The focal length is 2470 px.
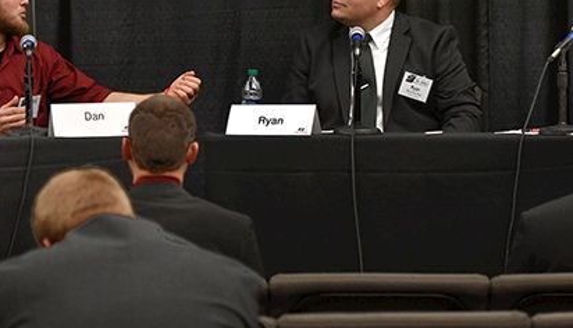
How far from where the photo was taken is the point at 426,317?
4.18 m

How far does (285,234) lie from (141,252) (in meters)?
3.62

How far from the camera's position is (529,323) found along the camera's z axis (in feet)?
13.7

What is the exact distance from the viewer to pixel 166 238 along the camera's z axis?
460cm

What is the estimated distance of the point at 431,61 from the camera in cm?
966

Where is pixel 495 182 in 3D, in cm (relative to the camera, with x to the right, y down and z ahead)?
(68, 6, 801)

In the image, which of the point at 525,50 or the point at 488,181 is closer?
the point at 488,181

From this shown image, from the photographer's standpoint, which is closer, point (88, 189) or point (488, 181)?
point (88, 189)

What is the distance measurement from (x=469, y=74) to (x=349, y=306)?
5746 mm

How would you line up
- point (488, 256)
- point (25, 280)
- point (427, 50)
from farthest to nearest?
point (427, 50) > point (488, 256) > point (25, 280)

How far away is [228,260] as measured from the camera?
4.57m

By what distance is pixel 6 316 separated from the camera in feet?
14.1

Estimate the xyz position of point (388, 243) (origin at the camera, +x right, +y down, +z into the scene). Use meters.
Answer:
(0.33, 0.26, 7.98)

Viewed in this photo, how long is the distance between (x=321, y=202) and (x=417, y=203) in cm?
31

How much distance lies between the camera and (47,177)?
7937 millimetres

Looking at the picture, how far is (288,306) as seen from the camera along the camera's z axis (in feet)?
16.7

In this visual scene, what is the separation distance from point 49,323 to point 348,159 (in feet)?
12.6

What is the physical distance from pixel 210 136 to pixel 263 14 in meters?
2.65

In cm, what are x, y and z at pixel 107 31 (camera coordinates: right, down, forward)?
(-78, -58, 1074)

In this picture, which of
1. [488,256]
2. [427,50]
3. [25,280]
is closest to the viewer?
[25,280]

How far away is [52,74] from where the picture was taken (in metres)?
9.78

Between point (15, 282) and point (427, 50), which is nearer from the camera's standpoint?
point (15, 282)

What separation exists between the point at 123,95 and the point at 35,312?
536cm
